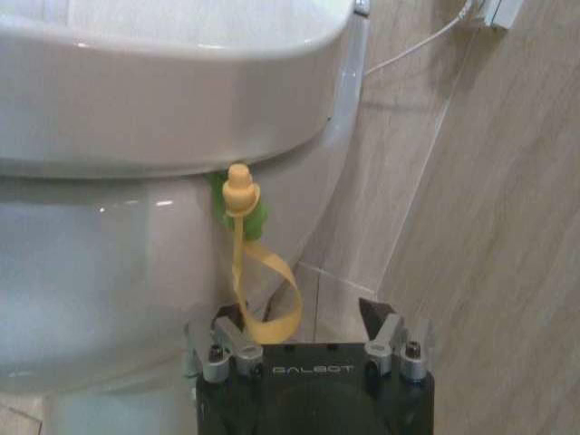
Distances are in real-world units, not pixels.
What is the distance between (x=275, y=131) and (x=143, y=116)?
7.9 cm

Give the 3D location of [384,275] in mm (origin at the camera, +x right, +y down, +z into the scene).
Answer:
(251, 119, 805)

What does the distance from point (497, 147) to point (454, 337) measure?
0.247 m

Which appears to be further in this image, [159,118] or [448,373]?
[448,373]

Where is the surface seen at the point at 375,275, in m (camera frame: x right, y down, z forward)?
(0.229, 0.118, 0.813)

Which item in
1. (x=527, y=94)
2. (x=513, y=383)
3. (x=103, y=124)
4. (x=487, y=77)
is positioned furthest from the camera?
(x=487, y=77)

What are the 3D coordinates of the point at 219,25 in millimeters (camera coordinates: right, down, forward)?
(-82, -160, 324)

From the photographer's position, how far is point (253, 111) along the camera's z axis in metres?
0.159

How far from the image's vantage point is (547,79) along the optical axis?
0.411 m

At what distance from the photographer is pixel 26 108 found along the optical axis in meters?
0.100

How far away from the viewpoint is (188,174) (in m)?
0.150

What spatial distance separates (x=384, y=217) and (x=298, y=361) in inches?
27.22

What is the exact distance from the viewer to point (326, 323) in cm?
81.2

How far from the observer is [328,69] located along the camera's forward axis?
219 millimetres

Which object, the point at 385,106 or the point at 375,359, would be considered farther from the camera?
the point at 385,106

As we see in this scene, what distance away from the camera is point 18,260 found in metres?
0.122

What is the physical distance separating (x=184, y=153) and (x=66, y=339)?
0.087 metres

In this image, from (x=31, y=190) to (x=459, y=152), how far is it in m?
0.667

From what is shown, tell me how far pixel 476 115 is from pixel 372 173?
0.819 feet

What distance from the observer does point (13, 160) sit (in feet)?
0.341

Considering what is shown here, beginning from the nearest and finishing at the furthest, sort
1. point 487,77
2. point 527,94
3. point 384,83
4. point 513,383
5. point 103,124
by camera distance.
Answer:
point 103,124 → point 513,383 → point 527,94 → point 487,77 → point 384,83

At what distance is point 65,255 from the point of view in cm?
12.9

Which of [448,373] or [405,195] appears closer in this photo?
[448,373]
